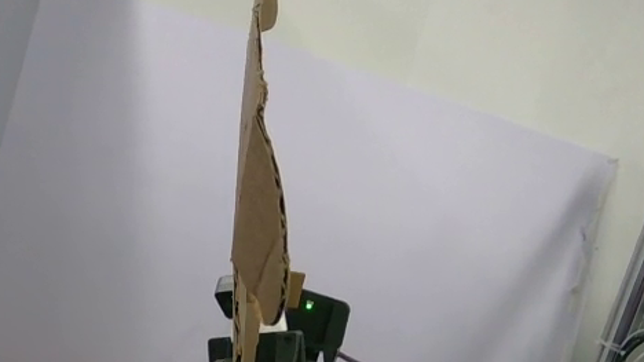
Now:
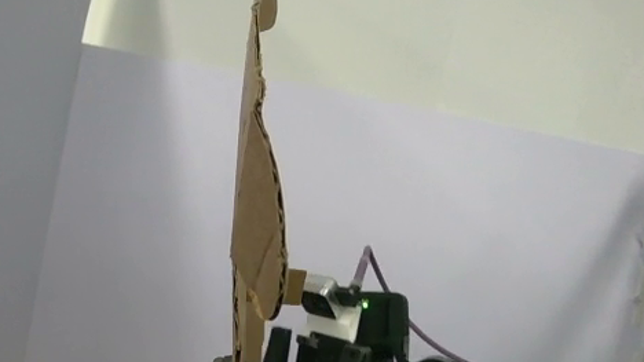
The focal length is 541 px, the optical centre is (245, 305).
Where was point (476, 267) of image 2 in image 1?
[429, 245]
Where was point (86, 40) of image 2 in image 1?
out of view
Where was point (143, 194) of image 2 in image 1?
[100, 139]
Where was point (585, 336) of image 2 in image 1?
[524, 321]
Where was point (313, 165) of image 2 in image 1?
[278, 127]
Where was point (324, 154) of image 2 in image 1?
[290, 117]
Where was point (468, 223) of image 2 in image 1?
[425, 201]
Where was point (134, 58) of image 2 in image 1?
out of view
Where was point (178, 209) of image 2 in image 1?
[135, 158]
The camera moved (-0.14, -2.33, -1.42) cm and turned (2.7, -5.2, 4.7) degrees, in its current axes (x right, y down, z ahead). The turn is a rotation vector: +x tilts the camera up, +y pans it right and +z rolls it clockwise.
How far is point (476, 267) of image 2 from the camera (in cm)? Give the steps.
Same point in image 1: (429, 245)
Lens distortion: small
Without the rotation = (429, 245) rotated by (-2.7, 5.2, -4.7) degrees = (480, 252)
Parallax in y = 252 - 267 = -15 px
Pixels from centre = 252 - 305 = -53 px
Depth = (focal length * move down - pixels from centre * move ahead) / parallax = (541 * (-2.33) - (-53) * (-1.42)) / (-15) = (-1260.53 - 75.26) / (-15) = -1335.79 / (-15) = 89.1 cm
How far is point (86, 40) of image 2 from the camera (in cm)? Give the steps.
Same point in image 1: out of view, so can't triangulate
Depth: about 93.9 cm
